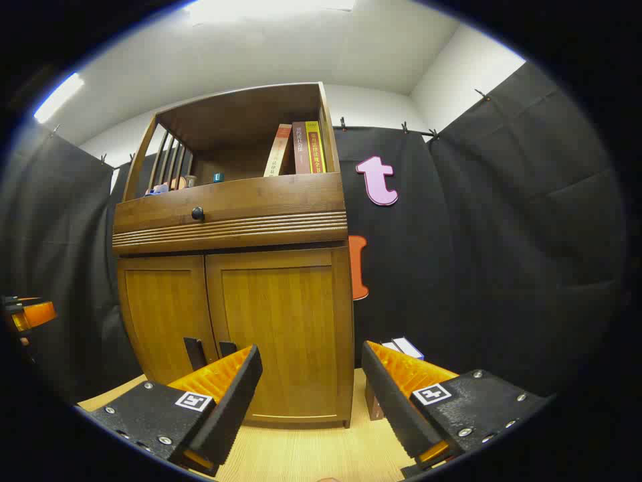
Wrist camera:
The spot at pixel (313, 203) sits 42.6 cm from the camera.
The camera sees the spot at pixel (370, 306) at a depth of 94.7 cm.
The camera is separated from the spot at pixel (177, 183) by 72.1 cm.
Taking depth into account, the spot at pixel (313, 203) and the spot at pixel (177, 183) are 67.8 cm apart.
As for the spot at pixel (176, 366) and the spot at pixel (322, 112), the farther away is the spot at pixel (322, 112).
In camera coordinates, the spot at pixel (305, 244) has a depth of 42.2 cm.
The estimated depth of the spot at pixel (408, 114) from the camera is 172.4 cm.
